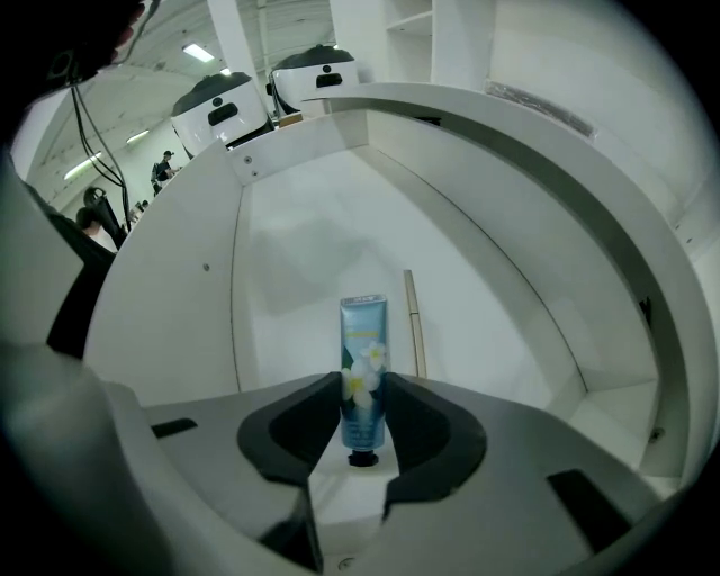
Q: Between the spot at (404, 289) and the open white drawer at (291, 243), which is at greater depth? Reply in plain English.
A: Given the spot at (404, 289) and the open white drawer at (291, 243), the farther one from the lens is the open white drawer at (291, 243).
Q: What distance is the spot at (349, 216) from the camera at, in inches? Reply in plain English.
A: The photo places the spot at (349, 216) at a depth of 7.7 inches.
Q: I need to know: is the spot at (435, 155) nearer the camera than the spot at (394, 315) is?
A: no
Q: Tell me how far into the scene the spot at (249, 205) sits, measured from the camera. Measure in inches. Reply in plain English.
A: The estimated depth of the spot at (249, 205) from the camera is 9.4 inches.
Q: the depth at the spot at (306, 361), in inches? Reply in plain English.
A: The camera's distance to the spot at (306, 361) comes out to 4.8 inches.
